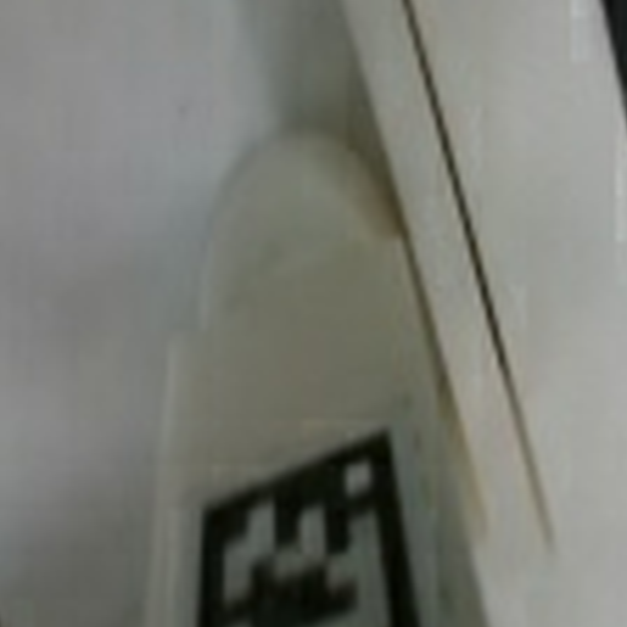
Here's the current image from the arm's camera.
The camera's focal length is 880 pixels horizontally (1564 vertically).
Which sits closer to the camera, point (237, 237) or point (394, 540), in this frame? Point (394, 540) is closer to the camera.
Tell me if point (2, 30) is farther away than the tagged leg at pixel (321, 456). Yes.
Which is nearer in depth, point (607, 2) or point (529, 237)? Point (529, 237) is in front.
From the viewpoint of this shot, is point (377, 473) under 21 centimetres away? Yes.
